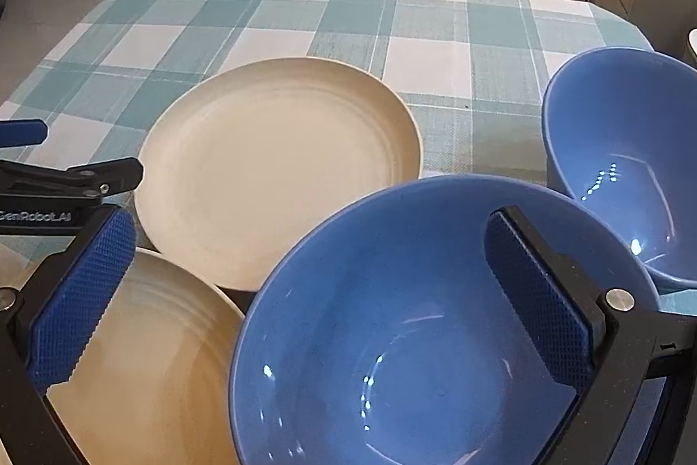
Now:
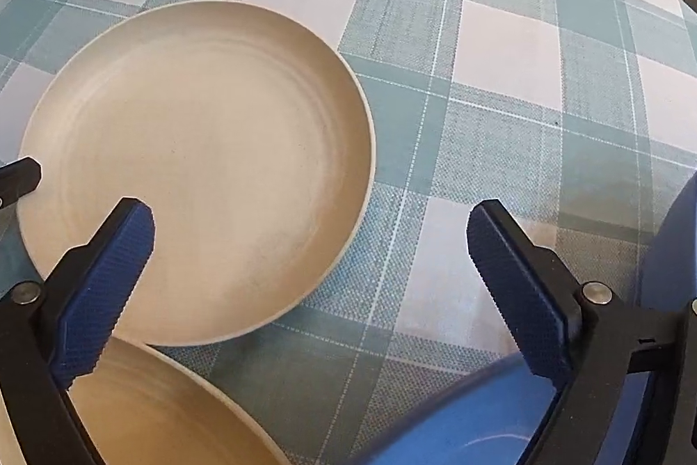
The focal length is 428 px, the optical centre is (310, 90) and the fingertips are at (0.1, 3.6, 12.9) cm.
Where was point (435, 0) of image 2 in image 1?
[367, 40]
